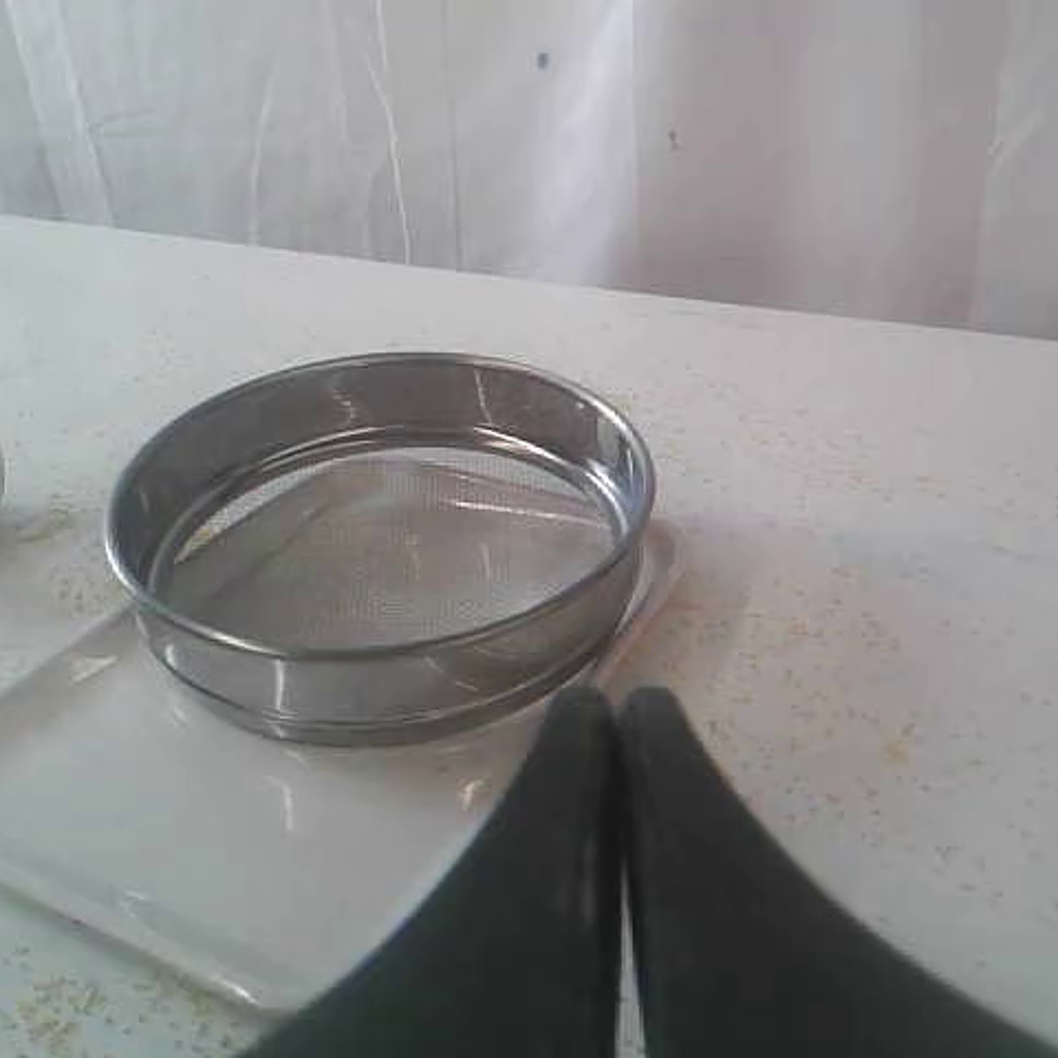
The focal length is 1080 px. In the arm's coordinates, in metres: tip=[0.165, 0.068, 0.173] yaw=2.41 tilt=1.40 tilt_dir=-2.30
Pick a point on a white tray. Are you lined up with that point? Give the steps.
White tray: at (135, 814)
Spot straight below the gripper: below the picture
Error right in the picture: about -0.143 m
Error up in the picture: about 0.161 m
Picture right, in the arm's axes = (cos(yaw), sin(yaw)) = (cos(2.41), sin(2.41)) = (-0.744, 0.668)
Picture up, in the arm's axes = (-sin(yaw), cos(yaw)) = (-0.668, -0.744)
Move = error right * picture right + error up * picture up = -0.143 * (-0.744, 0.668) + 0.161 * (-0.668, -0.744) = (-0.001, -0.215) m
Target = tip + move = (0.165, 0.068) + (-0.001, -0.215) = (0.164, -0.147) m
Distance to move = sqrt((-0.001)^2 + (-0.215)^2) = 0.215 m
Lined up (within 0.02 m)? 0.215 >= 0.02, so no
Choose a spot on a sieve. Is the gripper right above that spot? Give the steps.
Sieve: at (389, 660)
Spot straight below the gripper: below the picture
Error right in the picture: about -0.062 m
Error up in the picture: about 0.177 m
Picture right, in the arm's axes = (cos(yaw), sin(yaw)) = (cos(2.41), sin(2.41)) = (-0.744, 0.668)
Picture up, in the arm's axes = (-sin(yaw), cos(yaw)) = (-0.668, -0.744)
Move = error right * picture right + error up * picture up = -0.062 * (-0.744, 0.668) + 0.177 * (-0.668, -0.744) = (-0.072, -0.173) m
Target = tip + move = (0.165, 0.068) + (-0.072, -0.173) = (0.093, -0.105) m
Distance to move = sqrt((-0.072)^2 + (-0.173)^2) = 0.187 m
Lined up (within 0.02 m)? 0.187 >= 0.02, so no
